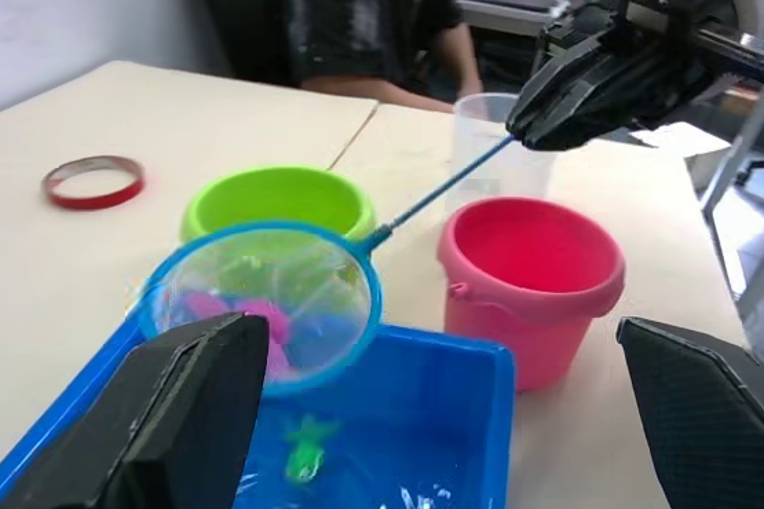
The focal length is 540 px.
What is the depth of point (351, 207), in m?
0.351
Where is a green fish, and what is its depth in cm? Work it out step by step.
Position in the image: (306, 457)
Endpoints: (289, 479), (316, 422)
Size in the image = sqrt((316 - 289)^2 + (479 - 422)^2) = 63 px
True size: about 3.2 cm
Depth = focal length * true size / size in the image = 540 * 3.2 / 63 = 27.4 cm
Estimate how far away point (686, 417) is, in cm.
7.7
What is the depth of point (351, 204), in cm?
35.1
